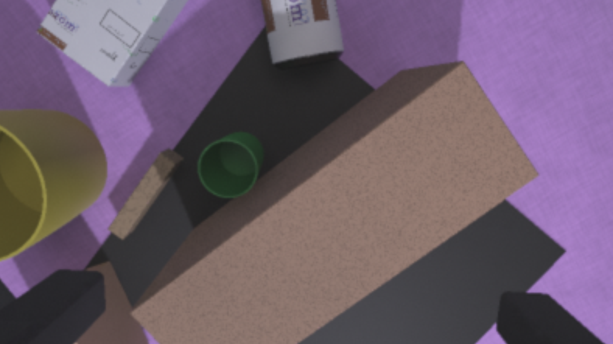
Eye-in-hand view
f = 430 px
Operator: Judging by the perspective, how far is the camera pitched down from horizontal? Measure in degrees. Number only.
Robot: 78
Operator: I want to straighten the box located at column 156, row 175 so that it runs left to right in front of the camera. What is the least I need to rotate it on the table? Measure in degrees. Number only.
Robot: 53
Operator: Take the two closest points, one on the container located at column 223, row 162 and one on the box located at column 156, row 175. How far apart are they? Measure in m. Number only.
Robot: 0.03
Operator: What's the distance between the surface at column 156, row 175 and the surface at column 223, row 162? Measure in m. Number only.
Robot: 0.05
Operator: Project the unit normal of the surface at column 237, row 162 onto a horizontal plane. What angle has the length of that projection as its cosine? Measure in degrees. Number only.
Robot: 89
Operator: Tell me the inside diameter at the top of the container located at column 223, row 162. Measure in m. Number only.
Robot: 0.04
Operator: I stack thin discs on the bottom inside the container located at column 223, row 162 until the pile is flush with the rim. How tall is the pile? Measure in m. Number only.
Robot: 0.06
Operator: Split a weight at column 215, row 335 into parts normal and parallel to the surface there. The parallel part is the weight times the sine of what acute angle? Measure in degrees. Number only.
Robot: 0
